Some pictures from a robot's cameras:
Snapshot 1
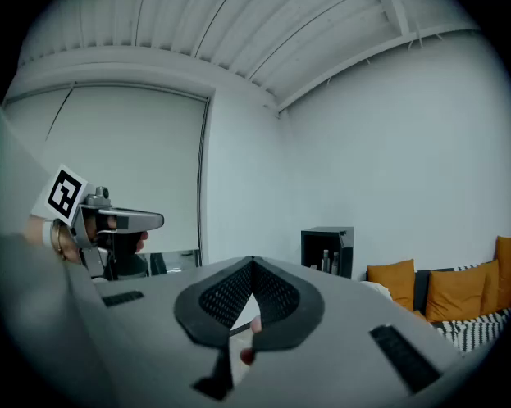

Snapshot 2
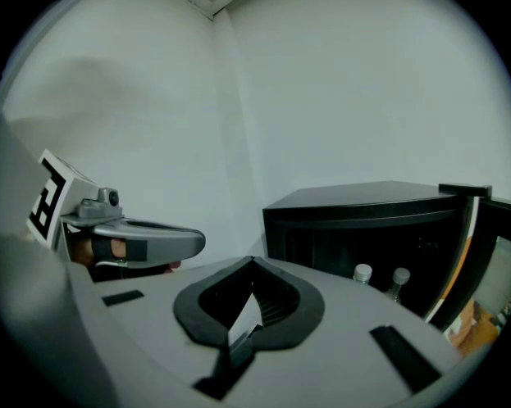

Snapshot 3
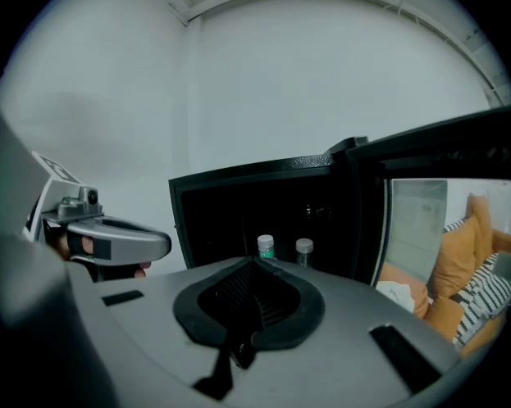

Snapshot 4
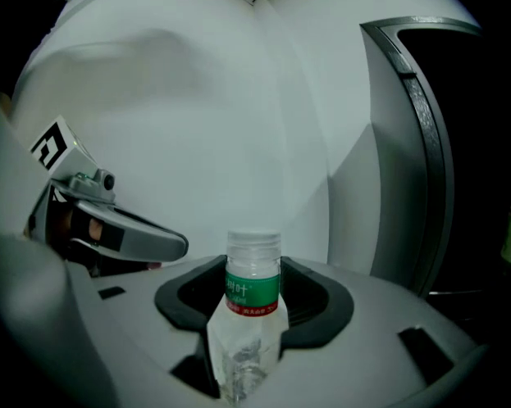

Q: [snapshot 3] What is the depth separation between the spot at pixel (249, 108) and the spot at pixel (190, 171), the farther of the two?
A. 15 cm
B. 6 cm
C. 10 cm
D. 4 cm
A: C
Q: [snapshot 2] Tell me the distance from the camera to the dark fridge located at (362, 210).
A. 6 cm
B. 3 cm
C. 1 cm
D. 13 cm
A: D
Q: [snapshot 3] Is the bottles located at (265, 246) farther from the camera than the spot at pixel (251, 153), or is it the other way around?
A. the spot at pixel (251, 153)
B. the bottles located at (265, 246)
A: A
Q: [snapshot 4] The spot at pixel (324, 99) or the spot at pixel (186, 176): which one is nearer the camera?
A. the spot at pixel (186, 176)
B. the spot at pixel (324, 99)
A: A
